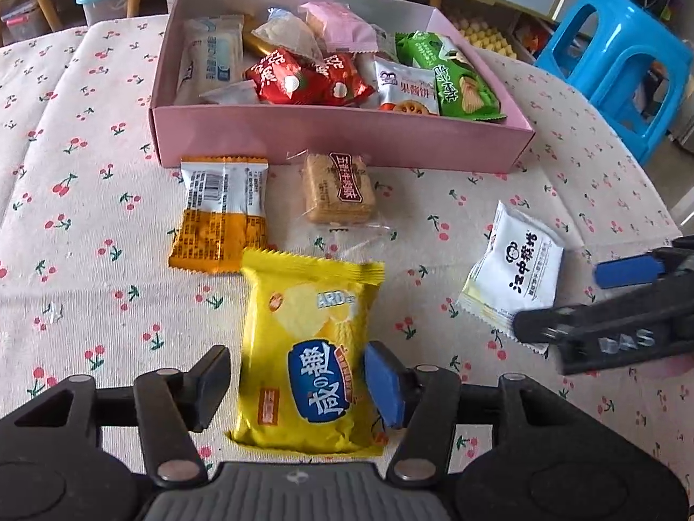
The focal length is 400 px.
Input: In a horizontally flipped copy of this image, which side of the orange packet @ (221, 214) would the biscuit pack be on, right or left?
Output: left
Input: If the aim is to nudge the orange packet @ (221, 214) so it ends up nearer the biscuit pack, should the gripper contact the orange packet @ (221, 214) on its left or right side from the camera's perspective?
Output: left
